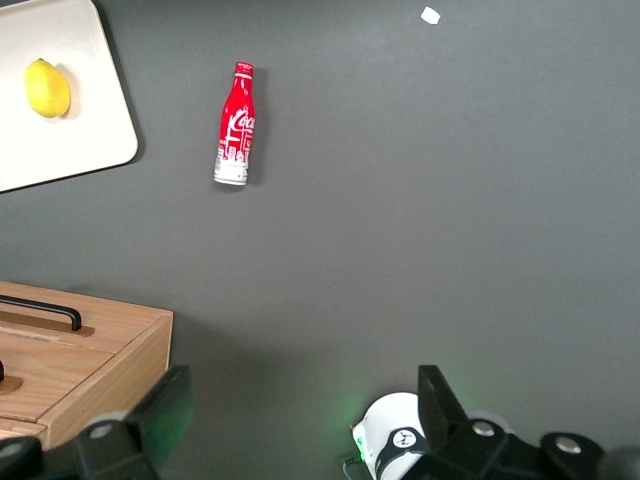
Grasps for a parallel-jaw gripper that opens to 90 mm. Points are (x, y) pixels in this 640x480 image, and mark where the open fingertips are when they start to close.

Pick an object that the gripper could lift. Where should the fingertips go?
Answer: [[217, 121], [260, 129]]

